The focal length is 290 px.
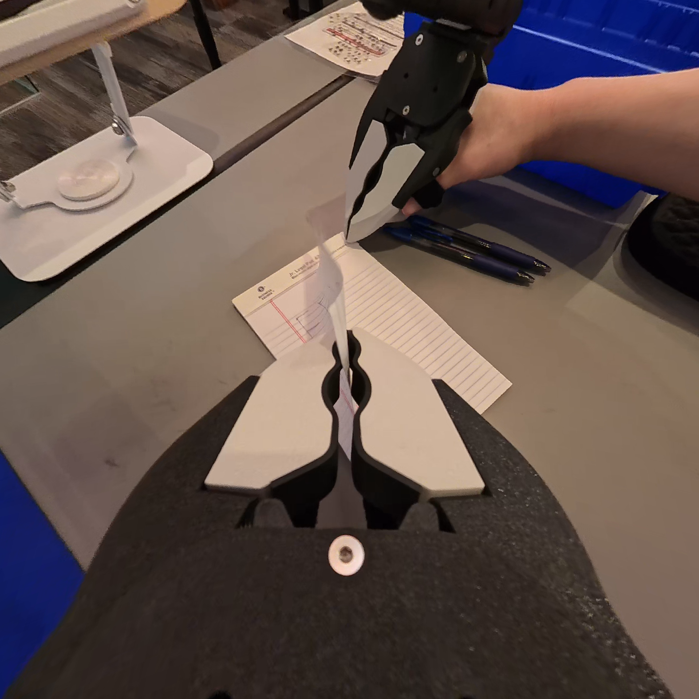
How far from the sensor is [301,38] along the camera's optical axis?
0.453 meters

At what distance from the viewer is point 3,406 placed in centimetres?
22.6

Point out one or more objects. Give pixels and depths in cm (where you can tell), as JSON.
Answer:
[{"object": "white lined notepad", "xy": [408, 321], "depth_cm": 24.6}, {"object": "loose lined sheet", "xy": [330, 272]}, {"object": "printed sheet", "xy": [351, 41], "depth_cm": 44.2}, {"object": "blue bin", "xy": [605, 45]}]

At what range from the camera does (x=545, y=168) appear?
11.98 inches

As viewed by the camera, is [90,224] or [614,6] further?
[614,6]

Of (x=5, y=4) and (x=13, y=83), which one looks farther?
(x=13, y=83)

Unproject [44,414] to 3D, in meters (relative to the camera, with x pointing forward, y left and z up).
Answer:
(0.223, 0.232, -0.049)

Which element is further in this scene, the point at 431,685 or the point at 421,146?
the point at 421,146

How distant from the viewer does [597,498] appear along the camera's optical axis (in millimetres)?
192

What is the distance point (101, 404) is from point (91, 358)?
44 mm

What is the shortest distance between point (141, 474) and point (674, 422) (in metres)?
0.380

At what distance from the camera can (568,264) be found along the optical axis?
0.269 metres

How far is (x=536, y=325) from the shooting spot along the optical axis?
24.5 centimetres

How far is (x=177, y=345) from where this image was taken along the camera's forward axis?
24.5 cm

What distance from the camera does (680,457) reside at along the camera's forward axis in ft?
0.658

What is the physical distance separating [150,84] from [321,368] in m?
2.561

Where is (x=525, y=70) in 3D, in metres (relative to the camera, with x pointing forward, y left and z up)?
(0.256, -0.154, 0.244)

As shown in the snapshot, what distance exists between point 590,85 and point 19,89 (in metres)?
2.996
